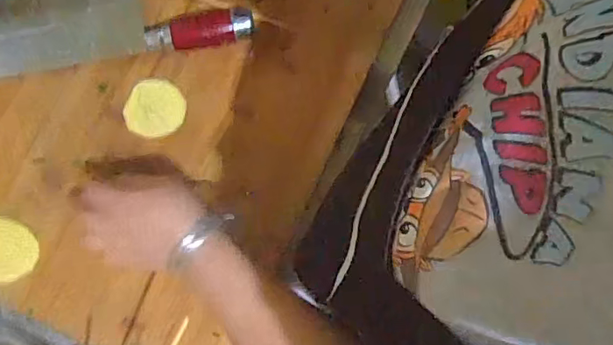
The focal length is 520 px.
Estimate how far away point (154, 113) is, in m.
0.52
